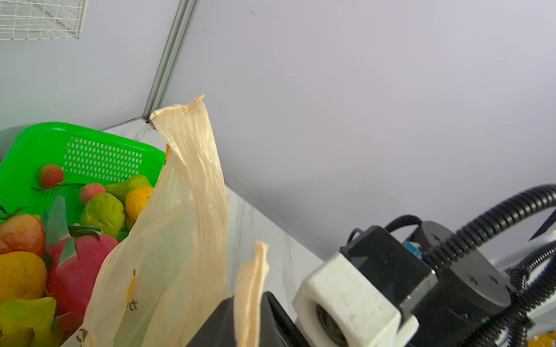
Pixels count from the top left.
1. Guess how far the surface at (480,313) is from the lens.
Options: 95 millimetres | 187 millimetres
187 millimetres
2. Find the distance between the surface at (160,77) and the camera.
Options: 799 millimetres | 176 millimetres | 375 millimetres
799 millimetres
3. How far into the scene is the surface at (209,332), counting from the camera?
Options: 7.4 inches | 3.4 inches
3.4 inches
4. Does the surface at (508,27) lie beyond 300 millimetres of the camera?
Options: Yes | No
Yes
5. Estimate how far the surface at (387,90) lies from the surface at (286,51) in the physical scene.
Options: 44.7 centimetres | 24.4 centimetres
24.4 centimetres
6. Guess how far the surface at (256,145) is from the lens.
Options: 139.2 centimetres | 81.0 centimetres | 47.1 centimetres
81.0 centimetres
